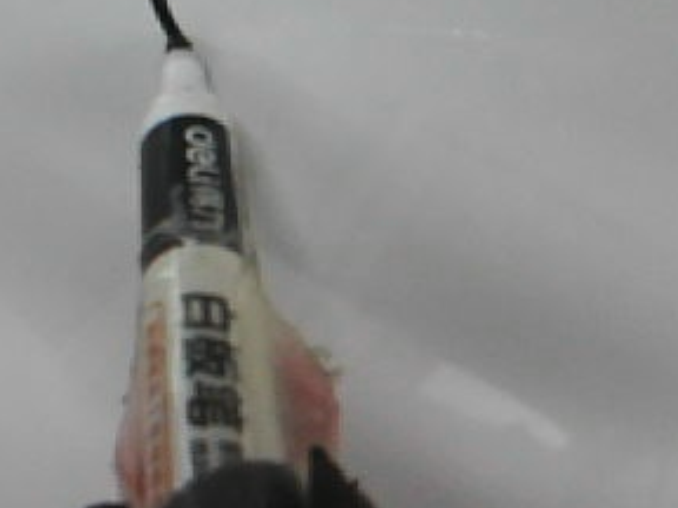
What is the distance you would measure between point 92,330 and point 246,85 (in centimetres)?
6.2

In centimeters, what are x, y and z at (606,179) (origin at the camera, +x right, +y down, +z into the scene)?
(4.0, -1.1, 18.4)

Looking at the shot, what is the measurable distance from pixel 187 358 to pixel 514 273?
7.8 centimetres

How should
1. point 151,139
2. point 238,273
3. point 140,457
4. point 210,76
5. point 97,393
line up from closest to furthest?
1. point 140,457
2. point 238,273
3. point 151,139
4. point 210,76
5. point 97,393

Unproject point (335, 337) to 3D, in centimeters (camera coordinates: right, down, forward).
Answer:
(-0.1, 1.5, 20.7)

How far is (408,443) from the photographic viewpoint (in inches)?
8.12

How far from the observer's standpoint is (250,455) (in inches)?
4.63

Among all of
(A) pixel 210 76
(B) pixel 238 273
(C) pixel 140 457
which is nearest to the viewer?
(C) pixel 140 457

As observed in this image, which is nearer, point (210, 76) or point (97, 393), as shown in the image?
point (210, 76)

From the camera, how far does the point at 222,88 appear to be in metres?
0.203

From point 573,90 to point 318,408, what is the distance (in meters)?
0.064

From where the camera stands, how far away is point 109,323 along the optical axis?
225mm

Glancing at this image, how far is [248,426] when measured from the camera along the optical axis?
121mm

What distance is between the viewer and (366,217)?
0.199m

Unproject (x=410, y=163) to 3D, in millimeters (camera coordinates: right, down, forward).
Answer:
(12, -15, 194)

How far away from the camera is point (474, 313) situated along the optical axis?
19.5 centimetres

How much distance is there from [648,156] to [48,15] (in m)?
0.107

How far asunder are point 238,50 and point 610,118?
62 millimetres

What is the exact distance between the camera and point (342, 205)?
0.200 metres

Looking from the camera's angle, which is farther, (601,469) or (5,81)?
(5,81)

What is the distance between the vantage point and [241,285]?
143mm

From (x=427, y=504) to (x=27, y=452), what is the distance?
96 mm

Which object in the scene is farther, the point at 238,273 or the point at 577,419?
the point at 577,419
